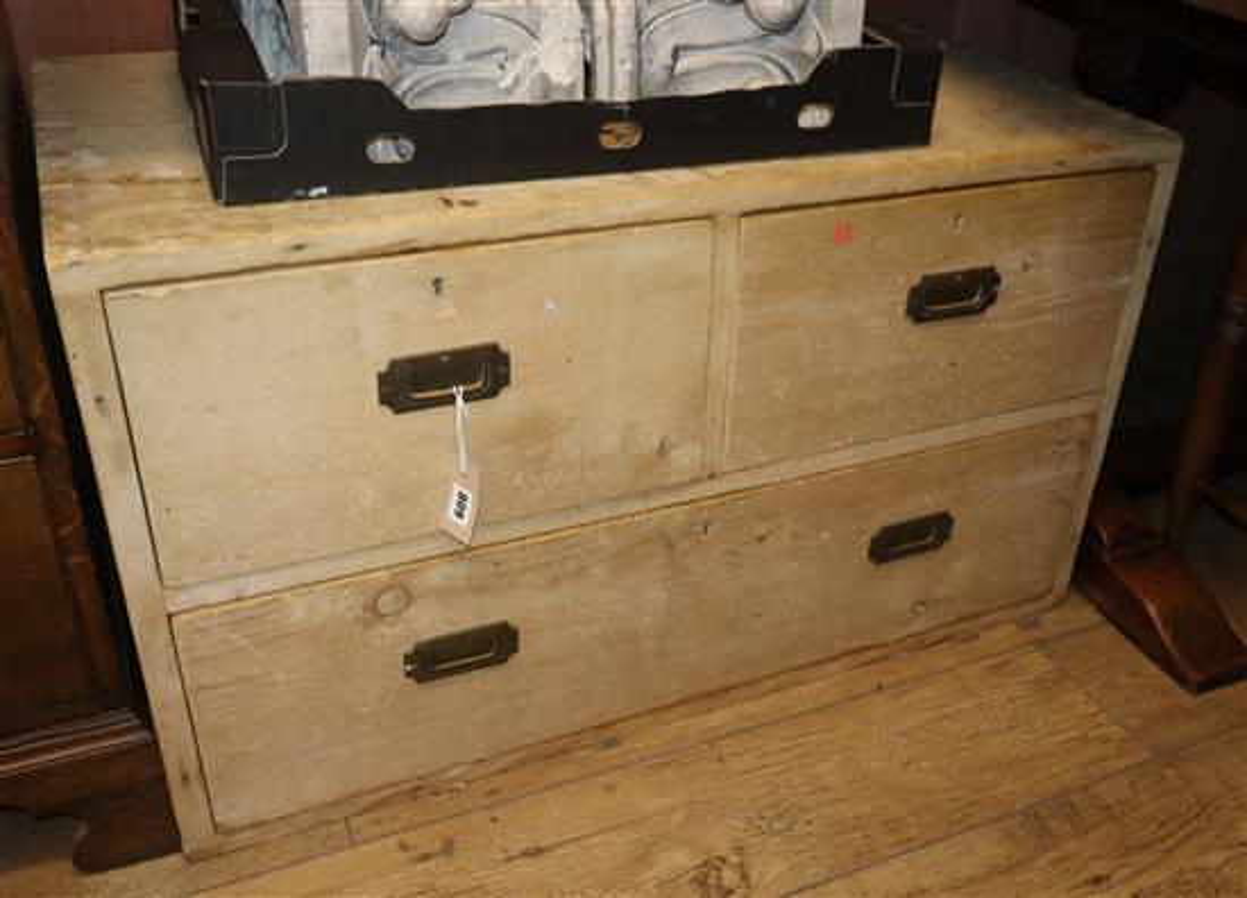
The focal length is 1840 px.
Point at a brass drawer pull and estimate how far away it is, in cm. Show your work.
Position in the image: (443, 377)
Edges: (377, 391), (509, 363)
Span in pixels = √((509 − 377)² + (391 − 363)²) = 135 px
Actual span ≈ 9.9 cm
Depth = focal length × actual span ÷ span in pixels = 1840 × 9.9 ÷ 135 = 134.9 cm
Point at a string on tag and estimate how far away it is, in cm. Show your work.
Position in the image: (461, 429)
Edges: (459, 386), (463, 475)
Span in pixels = √((463 − 459)² + (475 − 386)²) = 89 px
Actual span ≈ 6.6 cm
Depth = focal length × actual span ÷ span in pixels = 1840 × 6.6 ÷ 89 = 136.4 cm
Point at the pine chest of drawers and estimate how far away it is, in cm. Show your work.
Position in the image: (599, 427)
Edges: (109, 500), (1125, 336)
Span in pixels = √((1125 − 109)² + (500 − 336)²) = 1029 px
Actual span ≈ 81.0 cm
Depth = focal length × actual span ÷ span in pixels = 1840 × 81.0 ÷ 1029 = 144.8 cm
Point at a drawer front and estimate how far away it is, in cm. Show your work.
Position in the image: (611, 617)
Edges: (196, 726), (1073, 495)
Span in pixels = √((1073 − 196)² + (726 − 495)²) = 907 px
Actual span ≈ 76.2 cm
Depth = focal length × actual span ÷ span in pixels = 1840 × 76.2 ÷ 907 = 154.6 cm
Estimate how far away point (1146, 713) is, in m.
1.682
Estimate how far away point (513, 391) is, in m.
1.384
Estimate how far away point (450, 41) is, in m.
1.350
